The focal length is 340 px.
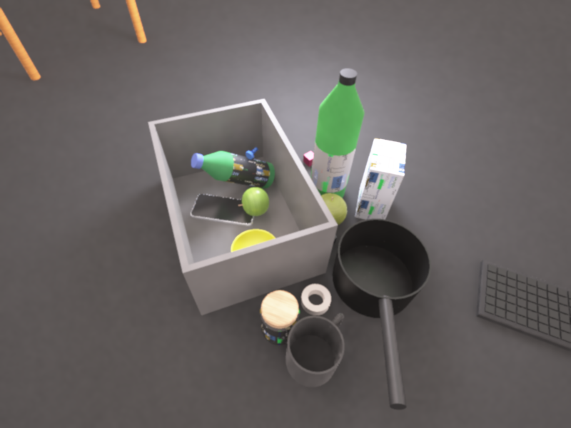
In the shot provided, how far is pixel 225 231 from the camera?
76.7cm

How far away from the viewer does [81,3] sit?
145.6 centimetres

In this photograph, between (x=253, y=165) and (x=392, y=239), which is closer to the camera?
(x=392, y=239)

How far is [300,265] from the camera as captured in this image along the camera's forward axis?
2.114 feet

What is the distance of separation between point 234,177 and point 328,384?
1.469 feet

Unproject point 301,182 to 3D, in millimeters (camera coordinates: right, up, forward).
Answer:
(31, 60, 668)

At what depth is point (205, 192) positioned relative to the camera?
834 mm

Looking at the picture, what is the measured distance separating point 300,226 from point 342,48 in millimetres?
849

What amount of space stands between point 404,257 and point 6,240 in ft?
2.79

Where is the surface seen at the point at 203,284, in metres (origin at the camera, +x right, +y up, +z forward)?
(-0.135, -0.117, 0.568)

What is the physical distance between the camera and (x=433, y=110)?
1.07 meters

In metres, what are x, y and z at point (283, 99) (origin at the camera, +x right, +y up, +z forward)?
(-0.006, 0.359, 1.081)

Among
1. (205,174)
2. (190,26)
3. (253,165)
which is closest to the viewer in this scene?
(253,165)

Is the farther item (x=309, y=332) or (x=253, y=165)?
(x=253, y=165)

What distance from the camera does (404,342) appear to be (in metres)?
0.63

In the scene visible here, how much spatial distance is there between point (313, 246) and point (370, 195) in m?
0.21

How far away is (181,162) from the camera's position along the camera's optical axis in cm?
83.2

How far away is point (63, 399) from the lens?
1.842 feet

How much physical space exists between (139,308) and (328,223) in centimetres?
39.5

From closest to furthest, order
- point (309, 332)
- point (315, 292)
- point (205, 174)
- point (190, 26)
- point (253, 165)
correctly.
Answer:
1. point (309, 332)
2. point (315, 292)
3. point (253, 165)
4. point (205, 174)
5. point (190, 26)

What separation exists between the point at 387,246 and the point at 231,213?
0.35m

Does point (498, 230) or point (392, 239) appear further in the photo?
point (498, 230)

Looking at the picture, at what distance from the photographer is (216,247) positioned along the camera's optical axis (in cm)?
74.1
